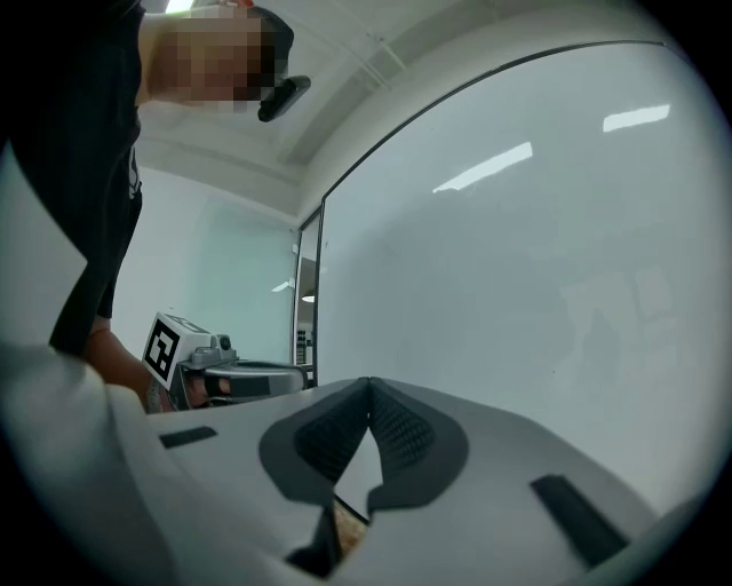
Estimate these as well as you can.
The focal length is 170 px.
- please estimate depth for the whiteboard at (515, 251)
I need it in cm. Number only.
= 15
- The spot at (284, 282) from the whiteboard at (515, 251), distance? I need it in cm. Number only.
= 158
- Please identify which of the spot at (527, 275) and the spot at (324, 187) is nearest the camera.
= spot at (527, 275)
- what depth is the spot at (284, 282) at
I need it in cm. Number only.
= 144
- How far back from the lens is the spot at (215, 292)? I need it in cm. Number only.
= 103
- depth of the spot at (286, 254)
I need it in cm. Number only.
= 150
